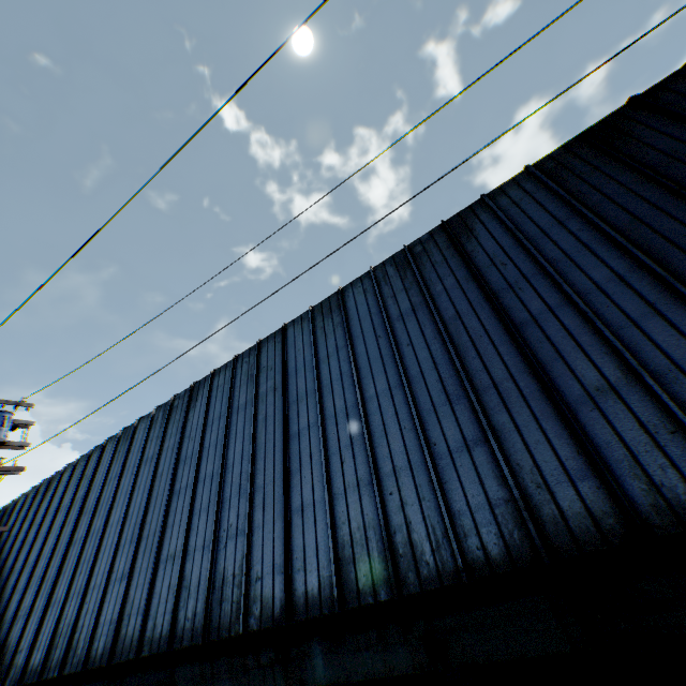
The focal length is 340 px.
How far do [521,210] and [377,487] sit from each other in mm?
8595

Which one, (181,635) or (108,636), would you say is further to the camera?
(108,636)

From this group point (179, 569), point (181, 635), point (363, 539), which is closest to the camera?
point (363, 539)

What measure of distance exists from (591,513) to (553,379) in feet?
8.25

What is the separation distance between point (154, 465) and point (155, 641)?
6266 millimetres

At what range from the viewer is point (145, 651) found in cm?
986

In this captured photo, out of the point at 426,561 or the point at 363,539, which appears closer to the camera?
the point at 426,561

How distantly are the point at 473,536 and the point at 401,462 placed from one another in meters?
2.13

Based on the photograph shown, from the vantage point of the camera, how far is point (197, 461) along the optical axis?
1284cm

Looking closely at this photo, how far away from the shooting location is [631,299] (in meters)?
7.00

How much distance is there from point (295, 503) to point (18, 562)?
18947 mm

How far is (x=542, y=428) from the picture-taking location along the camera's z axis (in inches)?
267

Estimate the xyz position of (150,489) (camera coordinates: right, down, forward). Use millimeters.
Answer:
(-7744, 5889, 13805)

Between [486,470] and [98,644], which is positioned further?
[98,644]

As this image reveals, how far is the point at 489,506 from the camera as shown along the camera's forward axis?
6.64 m

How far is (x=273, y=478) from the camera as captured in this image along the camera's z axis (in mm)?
10289

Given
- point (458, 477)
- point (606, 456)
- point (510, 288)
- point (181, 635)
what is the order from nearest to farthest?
1. point (606, 456)
2. point (458, 477)
3. point (510, 288)
4. point (181, 635)

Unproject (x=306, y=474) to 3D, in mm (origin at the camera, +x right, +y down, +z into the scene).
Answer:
(-1041, 3697, 9656)

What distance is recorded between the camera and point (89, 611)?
40.3 ft

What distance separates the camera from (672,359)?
612cm

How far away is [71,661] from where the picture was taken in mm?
11500

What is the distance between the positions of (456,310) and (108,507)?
16.8 m

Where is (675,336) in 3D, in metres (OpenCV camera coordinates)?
(6.08, -0.13, 6.27)
